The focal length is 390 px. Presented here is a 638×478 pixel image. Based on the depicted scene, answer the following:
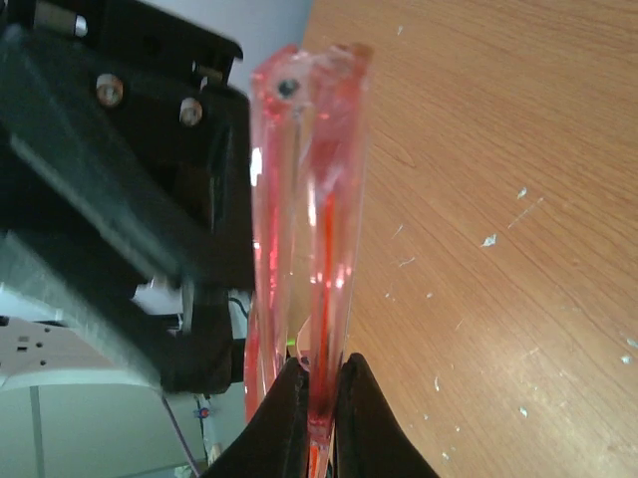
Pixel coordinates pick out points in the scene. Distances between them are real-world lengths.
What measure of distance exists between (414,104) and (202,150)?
263mm

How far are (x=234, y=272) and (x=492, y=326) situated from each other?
0.235 metres

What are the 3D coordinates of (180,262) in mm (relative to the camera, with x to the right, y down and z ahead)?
(-24, 4, 68)

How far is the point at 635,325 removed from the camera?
0.190 meters

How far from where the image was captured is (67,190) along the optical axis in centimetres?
8.1

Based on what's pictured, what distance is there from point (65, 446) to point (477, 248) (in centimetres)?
147.1

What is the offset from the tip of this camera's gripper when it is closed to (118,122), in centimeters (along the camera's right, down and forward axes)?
(-5.4, -6.3, 0.6)

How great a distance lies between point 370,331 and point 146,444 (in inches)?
52.19

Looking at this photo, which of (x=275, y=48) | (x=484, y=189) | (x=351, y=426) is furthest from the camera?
(x=275, y=48)

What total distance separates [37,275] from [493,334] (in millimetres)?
255

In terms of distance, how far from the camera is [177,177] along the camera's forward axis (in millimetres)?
129

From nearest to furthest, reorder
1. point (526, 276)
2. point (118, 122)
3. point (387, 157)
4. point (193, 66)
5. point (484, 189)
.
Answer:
point (118, 122) < point (193, 66) < point (526, 276) < point (484, 189) < point (387, 157)

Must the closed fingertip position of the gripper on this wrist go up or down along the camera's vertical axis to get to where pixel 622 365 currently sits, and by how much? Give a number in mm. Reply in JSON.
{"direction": "down", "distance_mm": 32}

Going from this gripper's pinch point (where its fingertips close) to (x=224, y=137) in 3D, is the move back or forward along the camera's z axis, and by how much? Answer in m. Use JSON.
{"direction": "forward", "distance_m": 0.018}

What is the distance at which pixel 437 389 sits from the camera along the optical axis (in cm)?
30.2

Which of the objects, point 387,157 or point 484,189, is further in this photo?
point 387,157

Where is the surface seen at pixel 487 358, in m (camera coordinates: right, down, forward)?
(0.115, 0.082, 0.263)

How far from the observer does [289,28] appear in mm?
596

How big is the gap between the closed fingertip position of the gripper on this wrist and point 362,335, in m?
0.307

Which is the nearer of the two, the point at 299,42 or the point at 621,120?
the point at 621,120

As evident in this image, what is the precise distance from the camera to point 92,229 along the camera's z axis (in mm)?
114

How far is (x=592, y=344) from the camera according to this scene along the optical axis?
20.6 cm

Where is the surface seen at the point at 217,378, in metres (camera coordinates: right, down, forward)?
(-0.021, 0.030, 0.082)

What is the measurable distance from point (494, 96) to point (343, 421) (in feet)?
0.855

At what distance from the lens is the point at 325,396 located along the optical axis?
8.1 cm

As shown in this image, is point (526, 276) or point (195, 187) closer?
point (195, 187)

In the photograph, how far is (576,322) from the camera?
213mm
